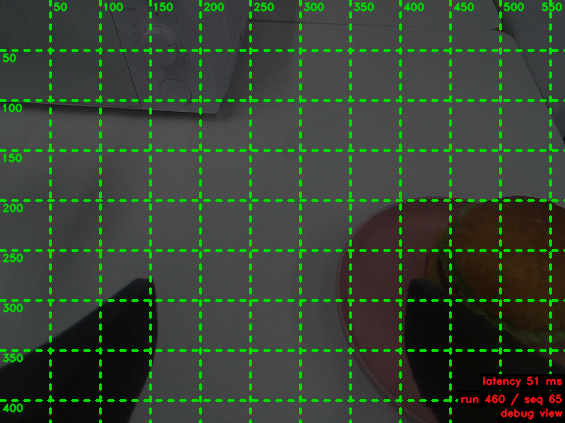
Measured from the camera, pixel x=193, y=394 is 0.323 meters away.
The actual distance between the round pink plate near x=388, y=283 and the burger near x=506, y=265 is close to 0.093 meters.
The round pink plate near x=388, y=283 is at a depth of 0.382 meters.
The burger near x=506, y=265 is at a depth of 0.336 meters.
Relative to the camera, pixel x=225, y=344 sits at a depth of 0.348 meters.
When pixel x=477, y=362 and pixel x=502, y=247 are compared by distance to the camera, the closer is pixel x=477, y=362.
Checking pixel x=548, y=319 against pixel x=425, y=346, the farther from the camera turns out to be pixel x=548, y=319.
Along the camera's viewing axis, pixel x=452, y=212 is 0.424 meters out.
